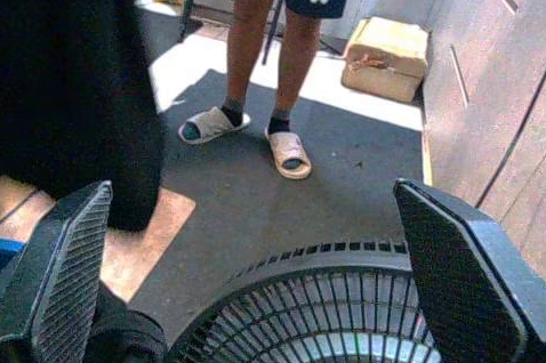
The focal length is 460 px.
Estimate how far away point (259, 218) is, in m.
1.088
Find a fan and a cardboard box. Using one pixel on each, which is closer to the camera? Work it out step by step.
Fan: pixel (316, 330), depth ≈ 29.8 cm
Cardboard box: pixel (385, 66), depth ≈ 159.2 cm
Comparison: 29.8 < 159.2
Closer: fan
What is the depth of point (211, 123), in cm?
130.7
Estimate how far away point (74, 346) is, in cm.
8.6
